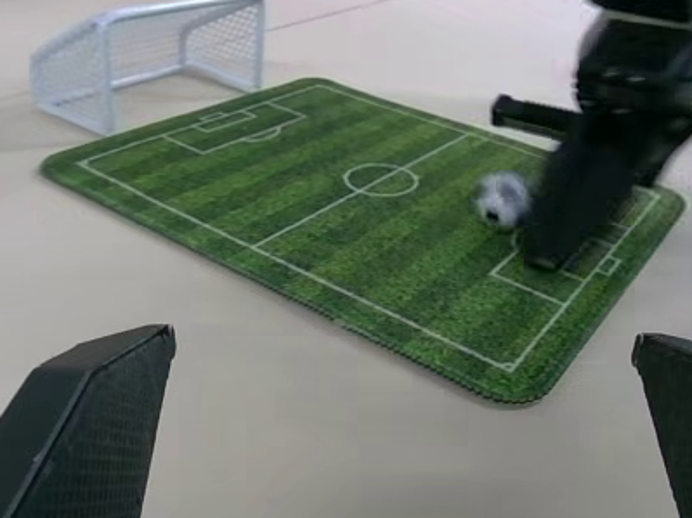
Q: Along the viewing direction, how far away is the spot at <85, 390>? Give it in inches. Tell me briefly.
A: Depth: 2.8 in.
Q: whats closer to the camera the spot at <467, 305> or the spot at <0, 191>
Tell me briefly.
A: The spot at <467, 305> is in front.
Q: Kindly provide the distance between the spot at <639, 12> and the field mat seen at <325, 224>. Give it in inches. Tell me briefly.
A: roughly 5.5 in
